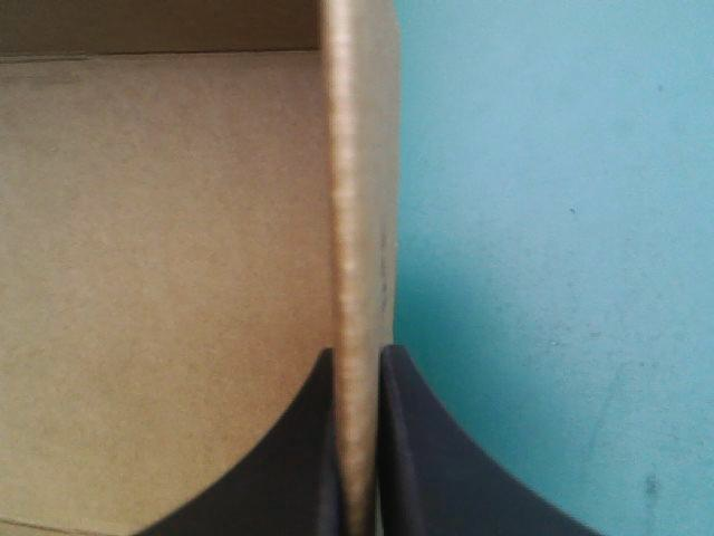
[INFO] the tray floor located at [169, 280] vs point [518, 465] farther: Point [518, 465]
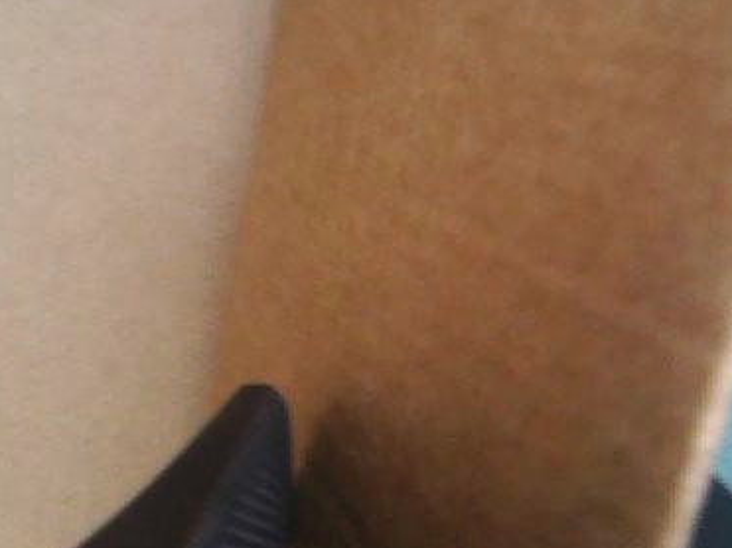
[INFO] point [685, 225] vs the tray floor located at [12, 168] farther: The tray floor located at [12, 168]
